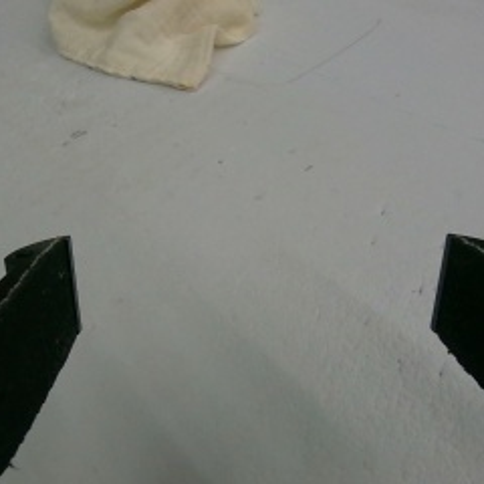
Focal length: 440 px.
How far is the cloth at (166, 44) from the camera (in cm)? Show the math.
Real span ≈ 12.0 cm
Edge pixels: (57, 44), (230, 44)
Span in pixels = 230 - 57 = 173 px
Depth = focal length × real span / span in pixels = 440 × 12.0 / 173 = 30.5 cm
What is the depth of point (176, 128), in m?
0.243
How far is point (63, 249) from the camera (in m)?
0.096
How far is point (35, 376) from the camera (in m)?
0.079
